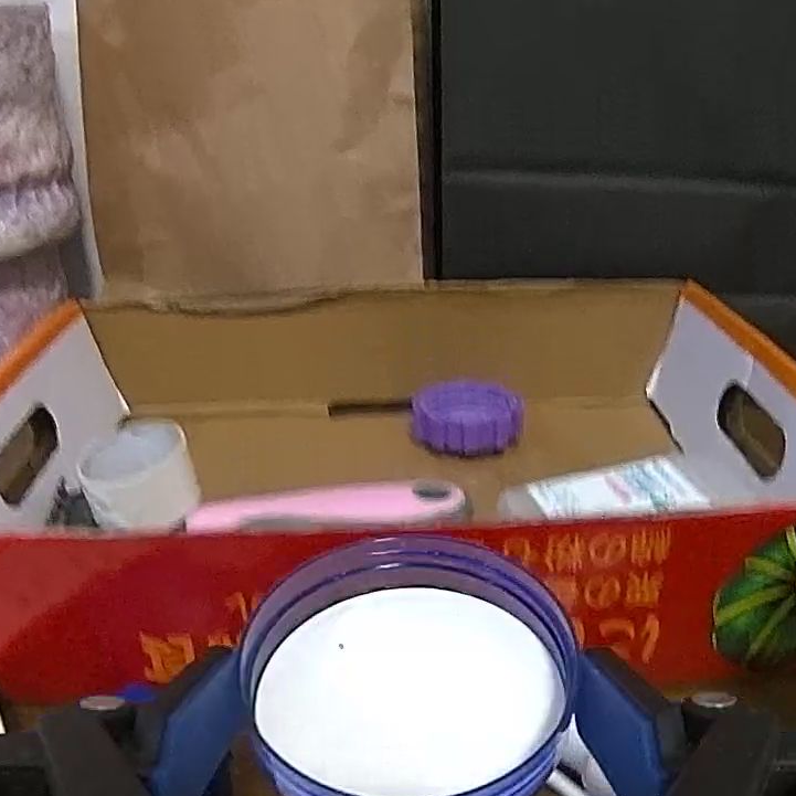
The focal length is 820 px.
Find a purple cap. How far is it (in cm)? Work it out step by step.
Location: (467, 415)
Edges: (411, 414), (522, 424)
Apparent size = √((522 - 411)² + (424 - 414)²) = 111 px
Actual size ≈ 5.3 cm
Depth = focal length · actual size / apparent size = 820 · 5.3 / 111 = 39.2 cm
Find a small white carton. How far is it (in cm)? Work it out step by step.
Location: (611, 487)
Edges: (502, 499), (692, 481)
Apparent size = √((692 - 502)² + (499 - 481)²) = 191 px
Actual size ≈ 6.9 cm
Depth = focal length · actual size / apparent size = 820 · 6.9 / 191 = 29.6 cm
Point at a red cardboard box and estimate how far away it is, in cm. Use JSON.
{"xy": [64, 597], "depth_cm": 22.0}
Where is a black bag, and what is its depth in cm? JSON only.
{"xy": [655, 67], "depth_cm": 38.1}
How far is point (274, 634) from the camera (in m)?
0.155
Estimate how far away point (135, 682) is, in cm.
23.8
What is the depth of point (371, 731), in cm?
13.8
